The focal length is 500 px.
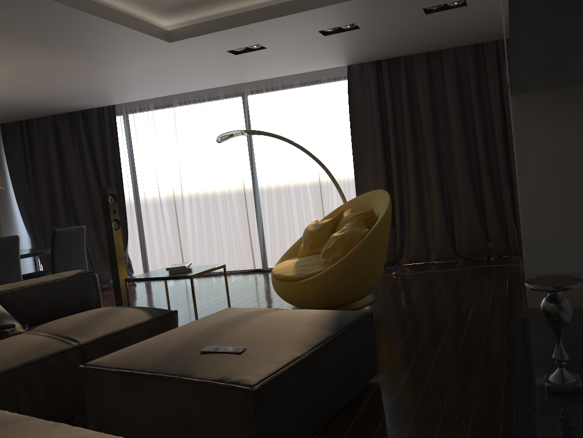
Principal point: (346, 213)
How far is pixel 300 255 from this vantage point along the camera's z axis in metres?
4.94

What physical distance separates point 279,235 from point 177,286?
1490mm

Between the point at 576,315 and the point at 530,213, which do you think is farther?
the point at 576,315

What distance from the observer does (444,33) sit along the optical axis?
201 inches

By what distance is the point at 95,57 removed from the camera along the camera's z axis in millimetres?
4627

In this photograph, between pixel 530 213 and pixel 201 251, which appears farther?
pixel 201 251

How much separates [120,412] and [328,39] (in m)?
3.79

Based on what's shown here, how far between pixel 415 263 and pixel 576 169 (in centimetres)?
385

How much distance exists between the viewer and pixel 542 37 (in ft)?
4.89

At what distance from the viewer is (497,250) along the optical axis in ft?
20.0

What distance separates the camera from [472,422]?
2.18m

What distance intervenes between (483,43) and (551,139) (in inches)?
138

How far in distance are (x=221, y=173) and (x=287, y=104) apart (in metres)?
1.35

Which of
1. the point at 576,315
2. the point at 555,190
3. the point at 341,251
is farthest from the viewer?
the point at 341,251

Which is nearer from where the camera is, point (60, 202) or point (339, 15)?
point (339, 15)

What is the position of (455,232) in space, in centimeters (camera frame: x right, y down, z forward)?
(133, 22, 613)

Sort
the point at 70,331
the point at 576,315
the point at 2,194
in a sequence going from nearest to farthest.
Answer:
the point at 70,331
the point at 576,315
the point at 2,194

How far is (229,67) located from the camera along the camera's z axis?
551 centimetres

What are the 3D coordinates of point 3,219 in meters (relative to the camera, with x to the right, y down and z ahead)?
(-5.11, 0.09, 7.46)

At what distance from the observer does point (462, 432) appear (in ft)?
6.93

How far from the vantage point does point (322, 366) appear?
2238 millimetres

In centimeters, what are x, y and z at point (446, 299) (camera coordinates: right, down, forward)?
(87, 74, 438)

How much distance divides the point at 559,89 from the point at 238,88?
5.12m
